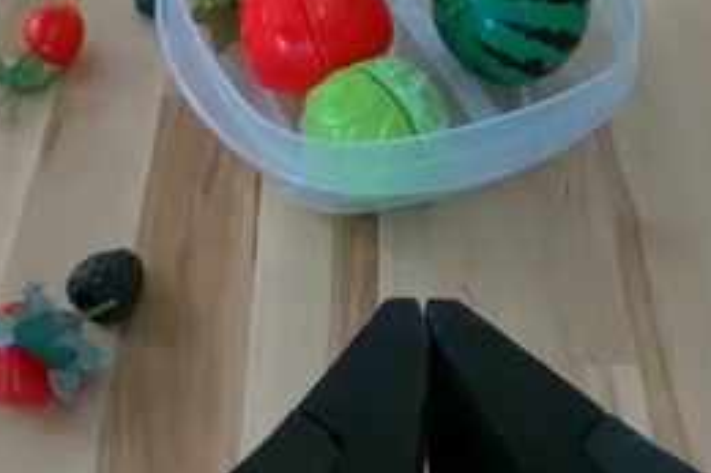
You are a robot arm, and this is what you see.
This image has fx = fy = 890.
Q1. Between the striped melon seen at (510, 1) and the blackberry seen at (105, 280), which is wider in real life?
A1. the striped melon

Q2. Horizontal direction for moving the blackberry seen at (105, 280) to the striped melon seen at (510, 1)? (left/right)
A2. right

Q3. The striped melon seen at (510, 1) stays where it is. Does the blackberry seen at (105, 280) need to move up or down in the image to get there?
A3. up

